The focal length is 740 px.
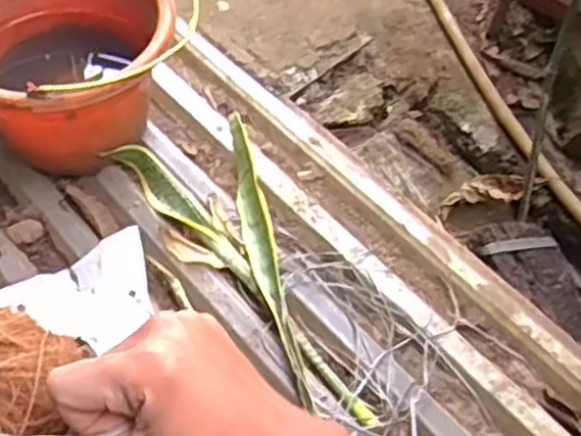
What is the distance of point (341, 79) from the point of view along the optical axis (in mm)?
1151

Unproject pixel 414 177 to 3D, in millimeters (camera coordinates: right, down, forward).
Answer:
(174, -58, 1052)

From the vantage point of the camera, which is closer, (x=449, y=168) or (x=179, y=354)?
(x=179, y=354)

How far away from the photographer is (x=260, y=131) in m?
1.037

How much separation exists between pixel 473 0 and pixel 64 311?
33.28 inches

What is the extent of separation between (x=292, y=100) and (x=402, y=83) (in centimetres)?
17.5

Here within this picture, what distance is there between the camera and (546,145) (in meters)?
1.106

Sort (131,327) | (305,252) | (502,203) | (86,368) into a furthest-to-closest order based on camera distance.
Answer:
(502,203), (305,252), (131,327), (86,368)

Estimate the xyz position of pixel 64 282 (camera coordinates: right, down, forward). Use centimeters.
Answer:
(-25.7, 7.3, 84.0)

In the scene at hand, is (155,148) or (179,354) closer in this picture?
(179,354)

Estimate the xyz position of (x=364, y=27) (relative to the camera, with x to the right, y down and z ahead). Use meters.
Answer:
(0.116, -0.302, 1.168)

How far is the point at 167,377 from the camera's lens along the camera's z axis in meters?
0.313

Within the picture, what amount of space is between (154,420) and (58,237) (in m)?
0.647

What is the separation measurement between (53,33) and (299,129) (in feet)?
1.206

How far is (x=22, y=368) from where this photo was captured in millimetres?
363

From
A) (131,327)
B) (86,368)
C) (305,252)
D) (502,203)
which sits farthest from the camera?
(502,203)

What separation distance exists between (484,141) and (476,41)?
0.224m

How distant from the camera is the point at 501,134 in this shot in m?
1.080

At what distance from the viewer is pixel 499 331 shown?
0.877 m

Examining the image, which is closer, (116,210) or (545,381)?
(545,381)

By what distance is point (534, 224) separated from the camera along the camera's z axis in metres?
1.032

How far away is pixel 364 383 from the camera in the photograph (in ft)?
2.717

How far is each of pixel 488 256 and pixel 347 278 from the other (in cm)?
20.2
